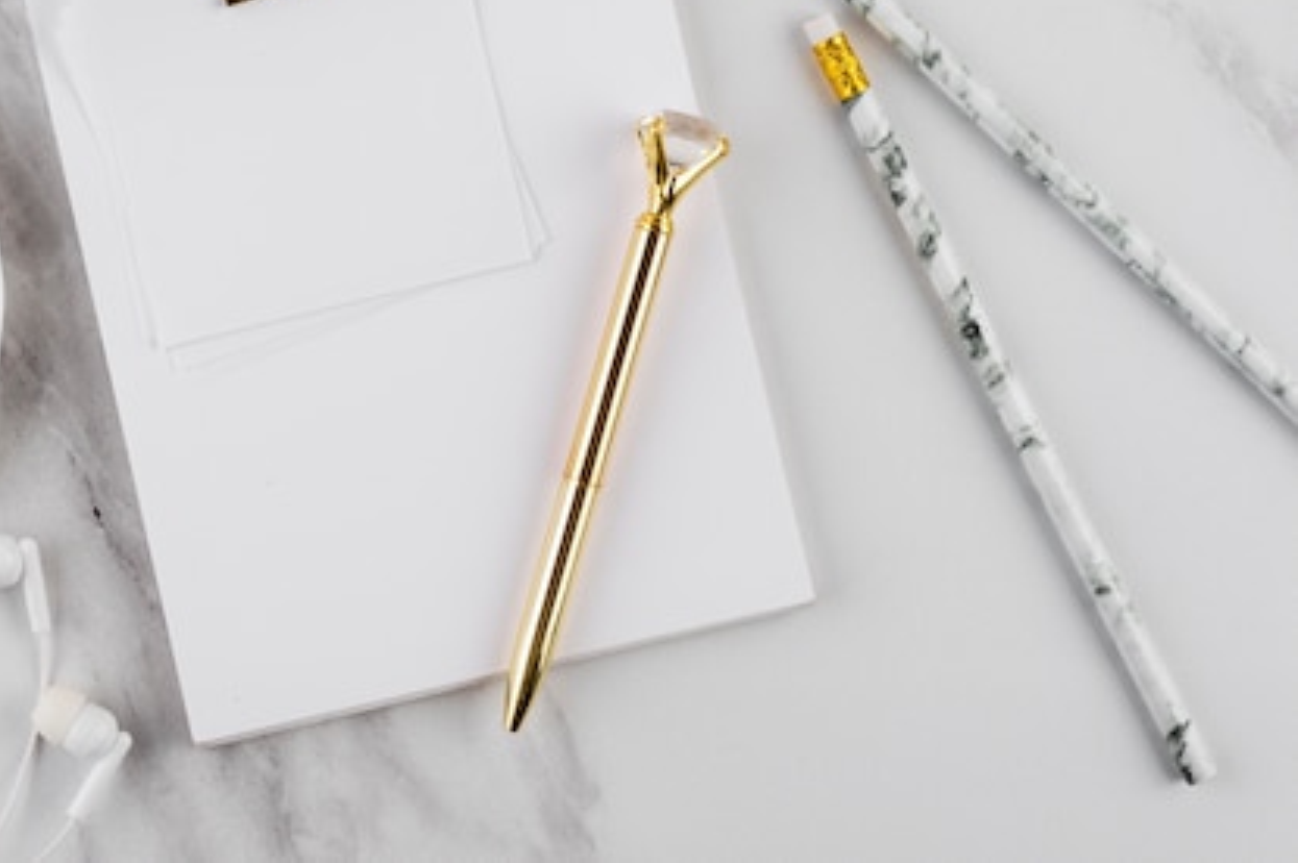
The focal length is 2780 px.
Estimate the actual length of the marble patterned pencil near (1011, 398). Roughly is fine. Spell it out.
Nineteen centimetres
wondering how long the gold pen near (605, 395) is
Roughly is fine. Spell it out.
Fourteen centimetres
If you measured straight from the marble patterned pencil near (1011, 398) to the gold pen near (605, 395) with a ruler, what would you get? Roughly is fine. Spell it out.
Nine centimetres
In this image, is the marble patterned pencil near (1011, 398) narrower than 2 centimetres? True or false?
True
